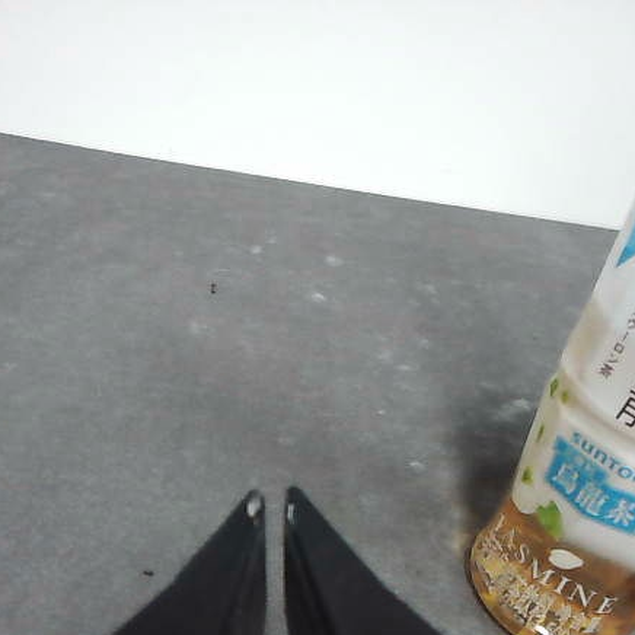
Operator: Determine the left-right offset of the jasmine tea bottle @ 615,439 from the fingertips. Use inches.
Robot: 4.1 right
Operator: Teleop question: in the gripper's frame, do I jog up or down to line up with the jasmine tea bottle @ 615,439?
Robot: down
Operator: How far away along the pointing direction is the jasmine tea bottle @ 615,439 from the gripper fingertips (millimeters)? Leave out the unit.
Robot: 80
